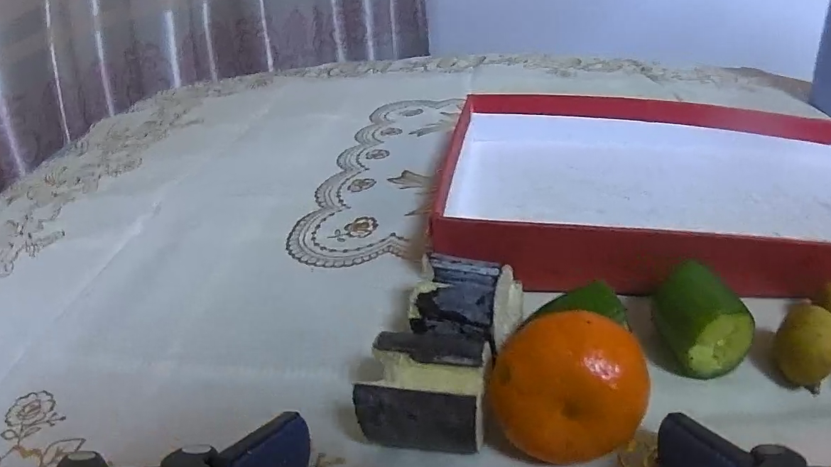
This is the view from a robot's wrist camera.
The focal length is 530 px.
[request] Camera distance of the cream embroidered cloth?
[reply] approx. 23.6 centimeters
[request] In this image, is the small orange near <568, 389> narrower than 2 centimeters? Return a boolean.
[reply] false
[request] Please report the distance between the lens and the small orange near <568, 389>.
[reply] approx. 13.2 centimeters
